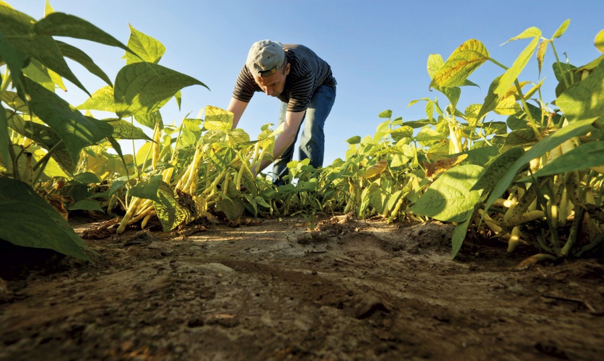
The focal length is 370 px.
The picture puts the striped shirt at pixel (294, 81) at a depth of 76.8 in.
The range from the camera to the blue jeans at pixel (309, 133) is 86.5 in.
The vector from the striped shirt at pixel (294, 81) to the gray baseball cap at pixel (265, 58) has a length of 12.1 in.
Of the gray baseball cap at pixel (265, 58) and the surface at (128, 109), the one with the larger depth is the gray baseball cap at pixel (265, 58).
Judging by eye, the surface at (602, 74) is 23.9 in from the camera.
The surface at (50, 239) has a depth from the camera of 24.0 in.
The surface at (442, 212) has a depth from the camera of 29.1 in.
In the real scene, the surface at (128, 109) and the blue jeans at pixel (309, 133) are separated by 60.1 in, point to point.
